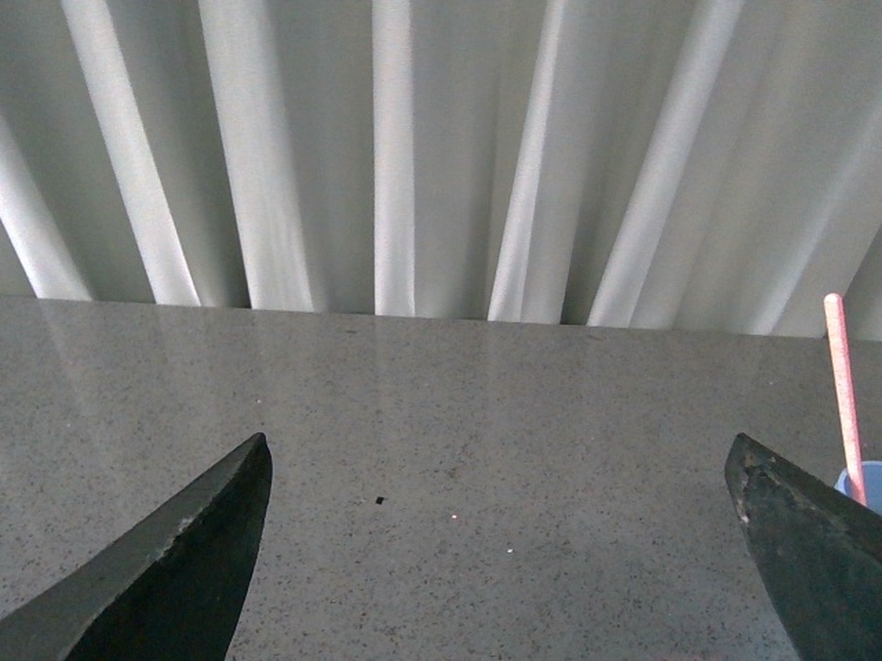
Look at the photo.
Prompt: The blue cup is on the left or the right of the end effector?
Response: right

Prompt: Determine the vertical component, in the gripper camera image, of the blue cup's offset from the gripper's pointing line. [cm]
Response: down 16.0 cm

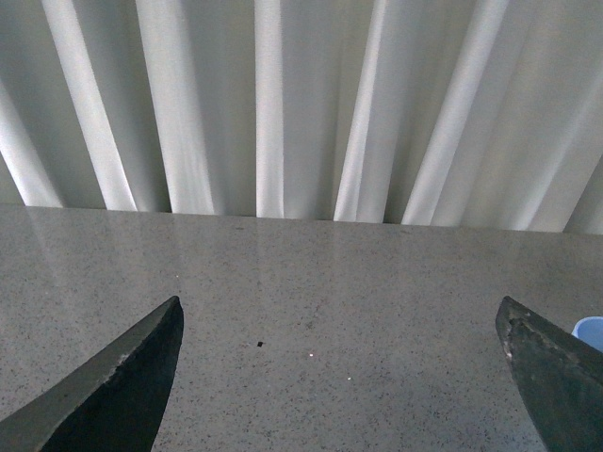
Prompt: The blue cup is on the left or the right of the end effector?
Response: right

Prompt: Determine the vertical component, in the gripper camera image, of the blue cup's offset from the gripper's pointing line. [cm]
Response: down 16.5 cm

